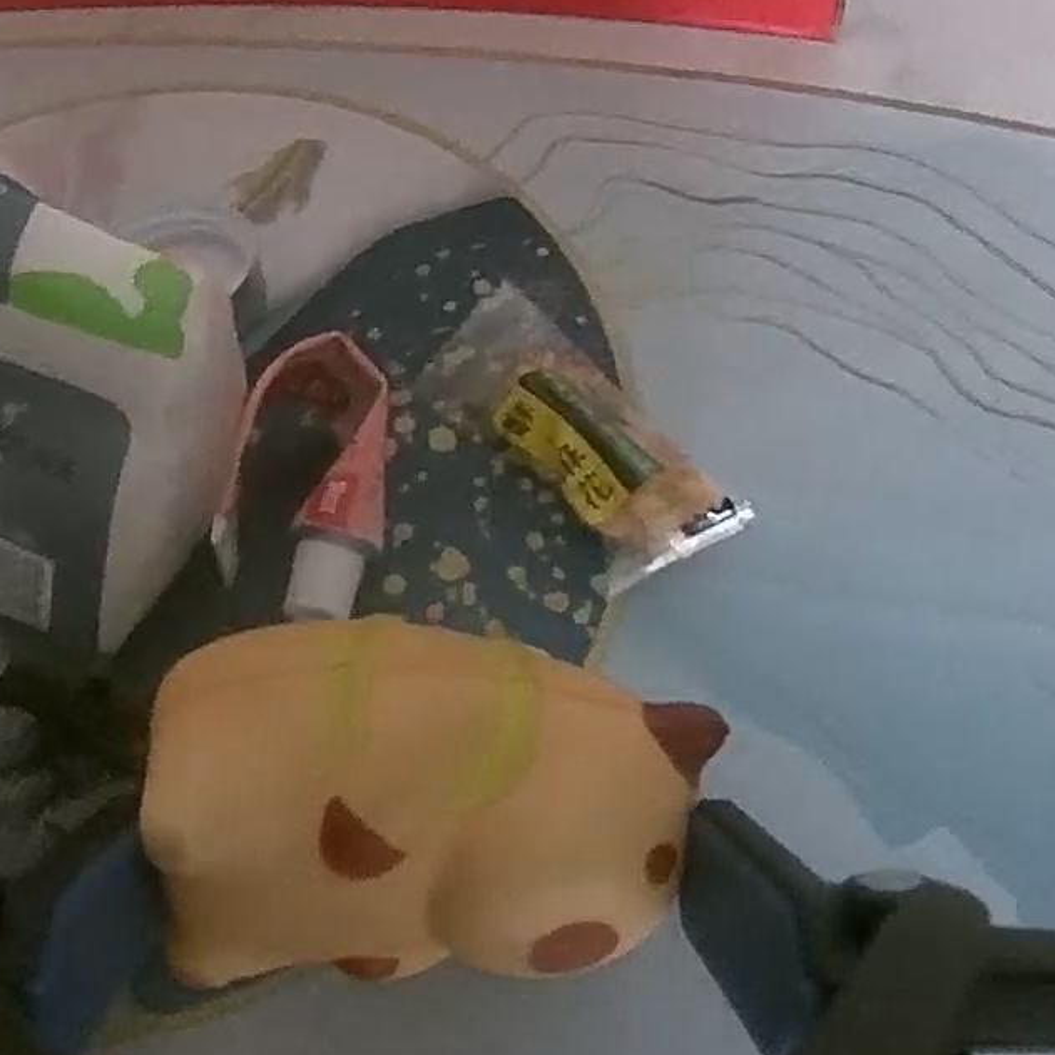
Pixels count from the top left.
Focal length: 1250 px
Query: To crop the yellow squishy animal toy out of the photo while keeping the white cap at (325, 581), which edge should you trim from: top or bottom?
Result: Bottom.
Query: In pixel coordinates where y counts downward from the top row, which of the yellow squishy animal toy or the yellow snack packet at (599, 442) has the smaller y value?
Result: The yellow snack packet.
Query: Which would be the incorrect pick if the instruction was 'take the one on the right in this view', the yellow squishy animal toy or the yellow snack packet at (599, 442)?
Result: The yellow squishy animal toy.
Query: First claim: the yellow squishy animal toy is nearer the camera than the yellow snack packet at (599, 442). Second claim: the yellow snack packet at (599, 442) is nearer the camera than the yellow squishy animal toy. Which is false, the first claim or the second claim?
Result: The second claim.
Query: With x set to the yellow squishy animal toy's center column, would img[:, :x] contain the yellow snack packet at (599, 442)'s center?
Result: No.
Query: Trimming one side off the image so that the white cap at (325, 581) stays in, which side goes, the right or left?
Result: Right.
